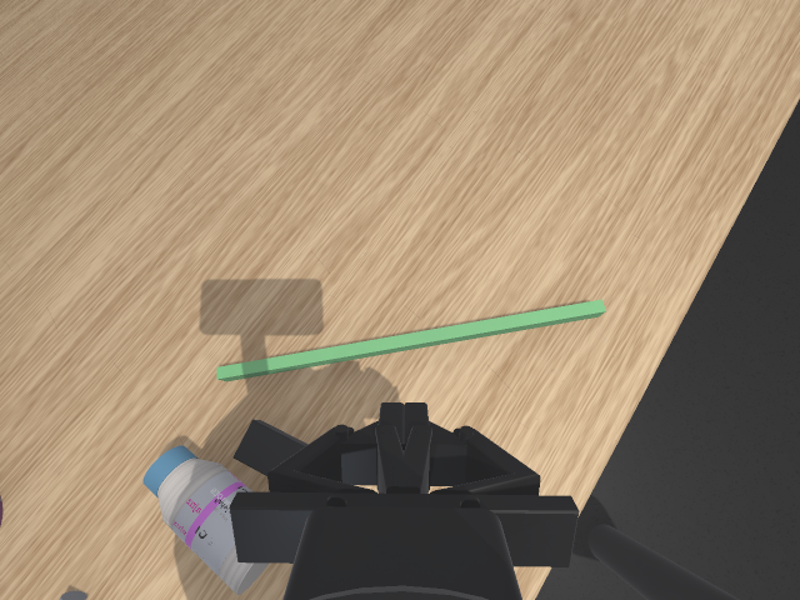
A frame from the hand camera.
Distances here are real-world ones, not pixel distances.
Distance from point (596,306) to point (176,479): 29 centimeters
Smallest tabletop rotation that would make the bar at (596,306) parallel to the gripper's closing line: 9°
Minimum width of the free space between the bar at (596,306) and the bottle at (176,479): 5 centimeters
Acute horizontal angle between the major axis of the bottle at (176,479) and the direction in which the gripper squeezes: 33°
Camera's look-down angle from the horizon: 70°
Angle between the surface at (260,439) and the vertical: 90°
